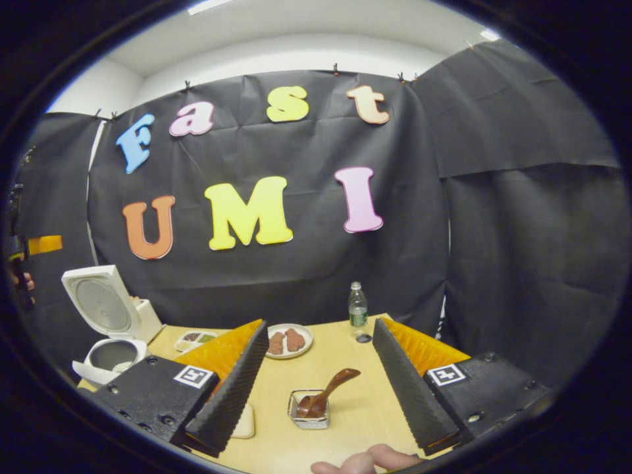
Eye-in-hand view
<question>State how much farther from the camera the spot at pixel (x=181, y=162) is than the spot at pixel (x=249, y=382). A rough figure will do.</question>
<answer>67 cm.</answer>
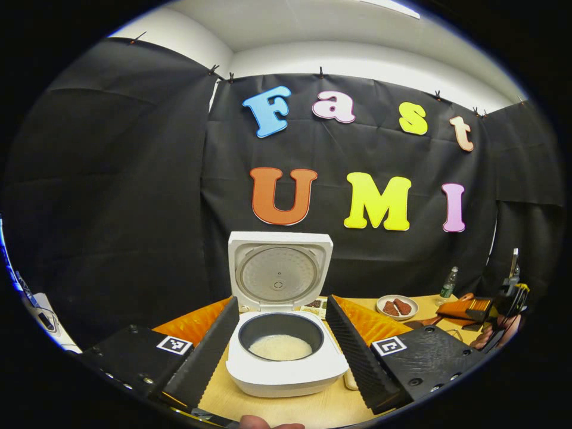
<question>State how much farther from the camera the spot at pixel (x=176, y=255) is than the spot at pixel (x=320, y=260). A rough figure will do.</question>
<answer>33 cm.</answer>
